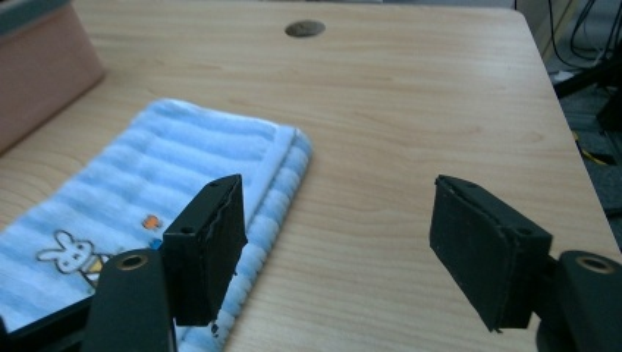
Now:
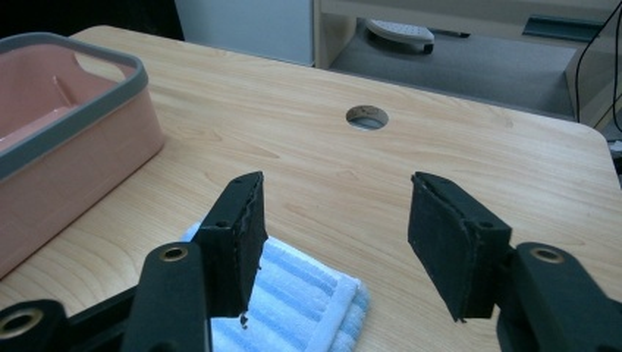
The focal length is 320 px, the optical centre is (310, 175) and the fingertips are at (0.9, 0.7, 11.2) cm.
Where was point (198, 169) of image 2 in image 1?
[143, 88]
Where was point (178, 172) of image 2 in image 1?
[123, 93]
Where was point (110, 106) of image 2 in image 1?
[31, 14]
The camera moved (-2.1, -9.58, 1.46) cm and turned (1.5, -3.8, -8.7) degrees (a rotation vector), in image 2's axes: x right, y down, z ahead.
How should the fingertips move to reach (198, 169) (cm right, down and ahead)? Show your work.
Same point in image 1: (143, 88)
Lens distortion: small
Corrected for the turn = (143, 88) rotated by (-1.5, 3.8, 8.7) degrees = (184, 78)
Shift in y = 78 − 169 = -91 px
Pixels from centre = 78 − 175 = -97 px
Depth = (focal length × move down − pixels from centre × move ahead) ÷ shift = (320 × (-9.58) − (-97) × 1.46) ÷ (-91) = (-3065.6 − (-141.62)) ÷ (-91) = -2923.98 ÷ (-91) = 32.1 cm
Right of the camera = (x − centre x) × depth ÷ focal length = (198 − 310) × 32.1 ÷ 320 = -11.2 cm
Down from the camera = (y − centre y) × depth ÷ focal length = (169 − 175) × 32.1 ÷ 320 = -0.6 cm
Offset = (right, down, depth) − fingertips = (-11.2, -0.6, 32.1) − (0.9, 0.7, 11.2) = (-12.1, -1.3, 20.9) cm
Between the fingers? no
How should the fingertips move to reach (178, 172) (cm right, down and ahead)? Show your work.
Same point in image 1: (123, 93)
Lens distortion: small
Corrected for the turn = (123, 93) rotated by (-1.5, 3.8, 8.7) degrees = (165, 80)
Shift in y = 80 − 172 = -92 px
Pixels from centre = 80 − 175 = -95 px
Depth = (focal length × move down − pixels from centre × move ahead) ÷ shift = (320 × (-9.58) − (-95) × 1.46) ÷ (-92) = (-3065.6 − (-138.7)) ÷ (-92) = -2926.9 ÷ (-92) = 31.8 cm
Right of the camera = (x − centre x) × depth ÷ focal length = (178 − 310) × 31.8 ÷ 320 = -13.1 cm
Down from the camera = (y − centre y) × depth ÷ focal length = (172 − 175) × 31.8 ÷ 320 = -0.3 cm
Offset = (right, down, depth) − fingertips = (-13.1, -0.3, 31.8) − (0.9, 0.7, 11.2) = (-14.0, -1.0, 20.6) cm
Between the fingers? no
